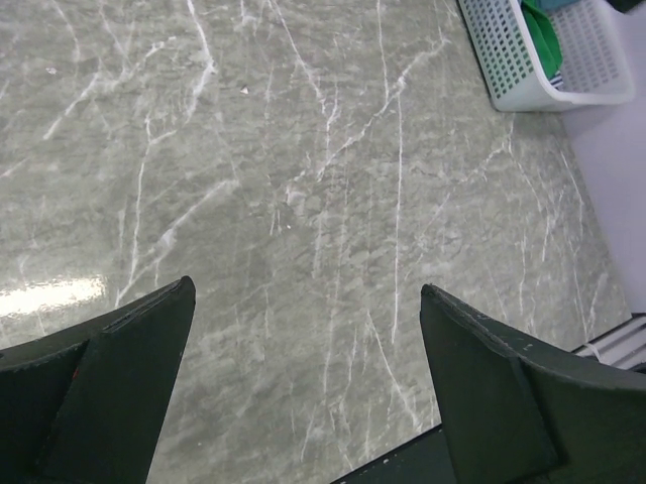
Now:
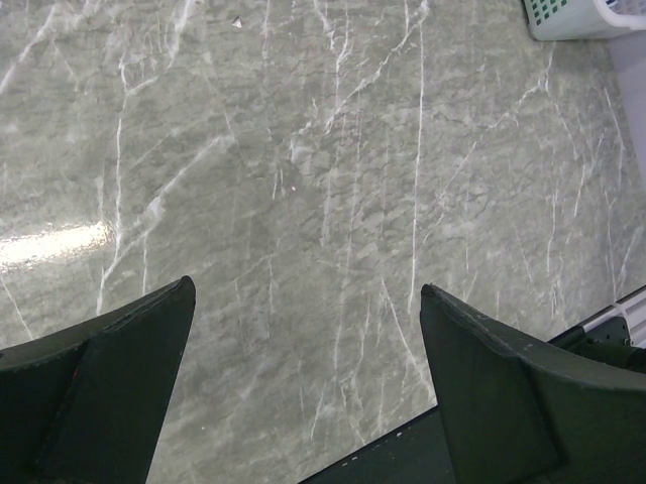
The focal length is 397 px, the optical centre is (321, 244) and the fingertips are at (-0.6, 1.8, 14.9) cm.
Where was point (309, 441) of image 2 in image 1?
[299, 463]
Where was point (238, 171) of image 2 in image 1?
[241, 210]
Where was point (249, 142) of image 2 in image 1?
[251, 186]
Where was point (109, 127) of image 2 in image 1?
[133, 169]
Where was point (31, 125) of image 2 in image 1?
[69, 165]
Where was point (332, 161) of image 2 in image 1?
[323, 205]
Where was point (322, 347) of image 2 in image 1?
[313, 371]
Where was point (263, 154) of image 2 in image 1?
[263, 197]
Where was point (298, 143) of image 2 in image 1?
[293, 189]
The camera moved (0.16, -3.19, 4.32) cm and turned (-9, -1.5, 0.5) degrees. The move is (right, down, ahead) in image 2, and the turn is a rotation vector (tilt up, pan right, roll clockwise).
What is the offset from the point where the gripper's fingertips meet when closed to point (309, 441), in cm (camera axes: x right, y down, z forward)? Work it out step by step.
In image 1: (299, 463)
Lens distortion: small
Corrected for the turn = (299, 463) rotated by (9, 1.5, -0.5) degrees = (312, 388)
Parallax in y = 388 - 441 = -53 px
Pixels from centre = 388 - 244 = 144 px
Depth = (focal length * move down - pixels from centre * move ahead) / parallax = (397 * (-3.19) - 144 * 4.32) / (-53) = (-1266.43 - 622.08) / (-53) = -1888.51 / (-53) = 35.6 cm
Right of the camera ≈ -1.1 cm
Down from the camera ≈ 17.8 cm
Offset = (right, down, depth) - fingertips = (-1.1, 17.8, 35.6) - (-0.6, 1.8, 14.9) = (-0.5, 16.0, 20.7) cm
Would the fingertips close on that exact spot? no
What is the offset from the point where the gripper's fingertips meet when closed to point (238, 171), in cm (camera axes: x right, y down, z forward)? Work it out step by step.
In image 1: (241, 210)
Lens distortion: small
Corrected for the turn = (241, 210) rotated by (9, 1.5, -0.5) degrees = (249, 147)
Parallax in y = 147 - 171 = -24 px
Pixels from centre = 147 - 244 = -97 px
Depth = (focal length * move down - pixels from centre * move ahead) / parallax = (397 * (-3.19) - (-97) * 4.32) / (-24) = (-1266.43 - (-419.04)) / (-24) = -847.39 / (-24) = 35.3 cm
Right of the camera = (x - centre x) * depth / focal length = (238 - 321) * 35.3 / 397 = -7.4 cm
Down from the camera = (y - centre y) * depth / focal length = (171 - 244) * 35.3 / 397 = -6.5 cm
Offset = (right, down, depth) - fingertips = (-7.4, -6.5, 35.3) - (-0.6, 1.8, 14.9) = (-6.8, -8.3, 20.4) cm
Would the fingertips close on that exact spot? no
